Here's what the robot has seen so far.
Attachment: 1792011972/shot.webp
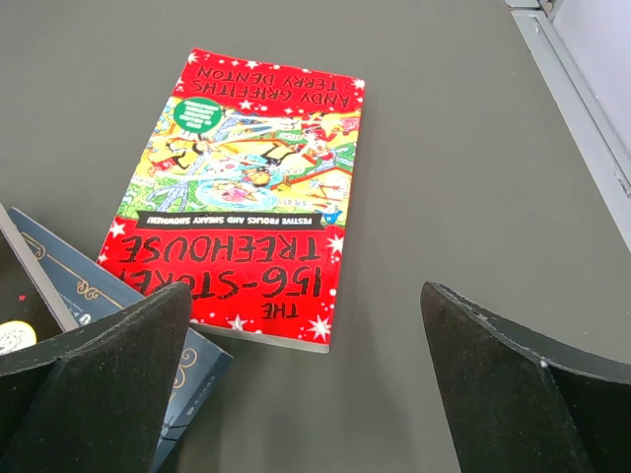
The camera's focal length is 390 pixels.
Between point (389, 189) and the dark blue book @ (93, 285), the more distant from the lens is point (389, 189).
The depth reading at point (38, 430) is 7 centimeters.
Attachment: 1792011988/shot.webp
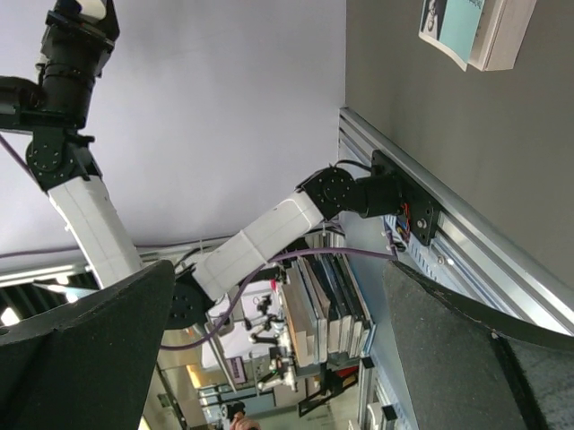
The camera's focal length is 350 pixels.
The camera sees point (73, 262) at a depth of 82 centimeters.
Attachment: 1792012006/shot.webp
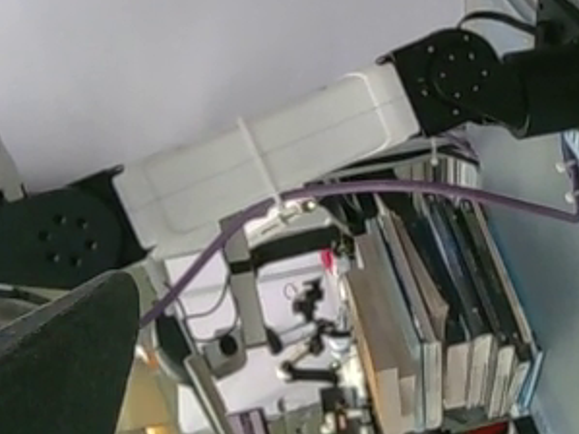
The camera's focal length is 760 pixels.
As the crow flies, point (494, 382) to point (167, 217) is 50 centimeters.
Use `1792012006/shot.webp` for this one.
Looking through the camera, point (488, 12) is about 67 centimeters away.
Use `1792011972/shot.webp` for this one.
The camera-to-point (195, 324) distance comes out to 19 centimeters.
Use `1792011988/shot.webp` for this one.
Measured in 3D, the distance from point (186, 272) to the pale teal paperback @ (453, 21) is 41 centimeters.
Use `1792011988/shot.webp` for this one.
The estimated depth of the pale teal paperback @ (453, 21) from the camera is 32 centimeters.
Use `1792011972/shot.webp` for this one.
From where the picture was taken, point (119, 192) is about 25 centimeters away.
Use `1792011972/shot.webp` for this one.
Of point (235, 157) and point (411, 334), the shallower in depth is point (411, 334).
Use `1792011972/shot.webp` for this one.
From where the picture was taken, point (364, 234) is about 24 centimeters away.
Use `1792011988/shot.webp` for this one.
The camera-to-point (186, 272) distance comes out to 47 centimeters.
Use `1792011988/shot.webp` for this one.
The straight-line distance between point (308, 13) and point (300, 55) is 8 centimeters.
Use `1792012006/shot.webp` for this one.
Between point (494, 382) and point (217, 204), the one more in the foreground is point (217, 204).
